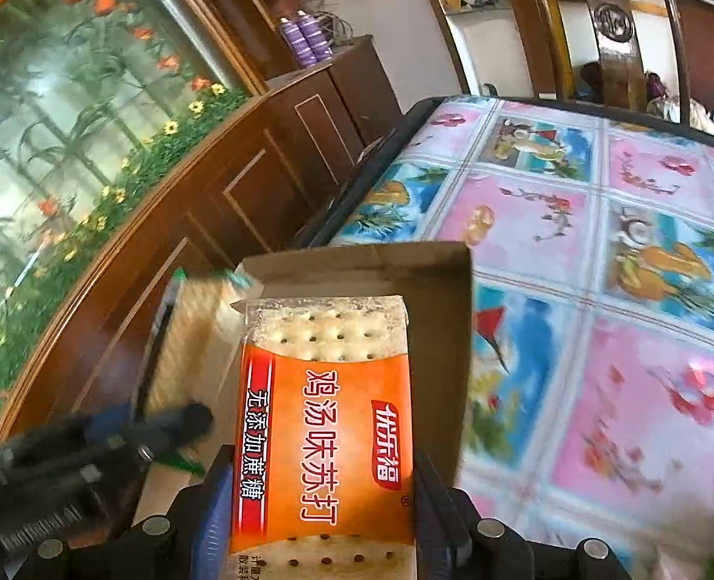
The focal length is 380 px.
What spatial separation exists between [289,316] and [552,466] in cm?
17.3

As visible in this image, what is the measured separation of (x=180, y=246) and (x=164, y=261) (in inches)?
2.56

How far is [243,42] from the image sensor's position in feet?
3.795

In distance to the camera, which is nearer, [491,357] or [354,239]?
[491,357]

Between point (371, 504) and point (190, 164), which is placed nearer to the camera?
point (371, 504)

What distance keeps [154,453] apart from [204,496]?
2.82 inches

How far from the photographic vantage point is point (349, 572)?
0.260 feet

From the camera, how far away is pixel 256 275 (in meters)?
0.342

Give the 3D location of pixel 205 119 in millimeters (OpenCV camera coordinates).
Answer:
(-448, -555, 1019)

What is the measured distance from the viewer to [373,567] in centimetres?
8.1

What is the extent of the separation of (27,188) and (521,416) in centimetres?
105.3

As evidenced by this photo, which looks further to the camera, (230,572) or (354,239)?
(354,239)

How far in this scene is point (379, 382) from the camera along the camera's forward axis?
0.369 feet

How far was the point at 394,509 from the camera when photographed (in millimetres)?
91

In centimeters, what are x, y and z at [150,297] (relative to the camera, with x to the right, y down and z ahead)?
(-54.1, 0.2, 88.5)

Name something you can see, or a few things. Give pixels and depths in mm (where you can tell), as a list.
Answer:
- colourful patterned cloth [630,302]: 225 mm
- wooden chair [612,28]
- orange cracker pack [326,442]: 101 mm
- green-edged pack [189,339]: 177 mm

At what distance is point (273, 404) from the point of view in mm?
107

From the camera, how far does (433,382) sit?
0.233 m
